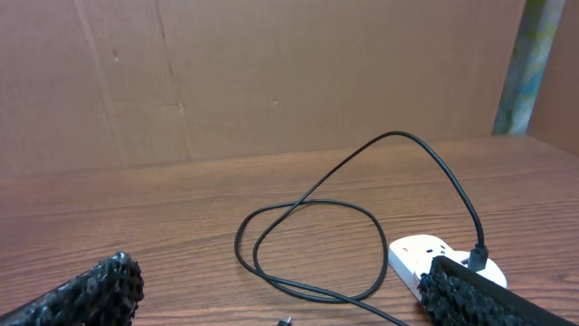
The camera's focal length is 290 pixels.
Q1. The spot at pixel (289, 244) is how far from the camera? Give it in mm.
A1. The depth is 380 millimetres.

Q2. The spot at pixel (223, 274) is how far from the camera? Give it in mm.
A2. The depth is 340 millimetres.

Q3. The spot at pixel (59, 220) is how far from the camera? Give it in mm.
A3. The depth is 471 millimetres.

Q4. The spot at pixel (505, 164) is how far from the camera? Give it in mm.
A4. The depth is 529 millimetres.

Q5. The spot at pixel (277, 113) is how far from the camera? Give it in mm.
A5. The depth is 611 millimetres.

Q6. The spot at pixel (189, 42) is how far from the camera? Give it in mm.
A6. The depth is 549 millimetres.

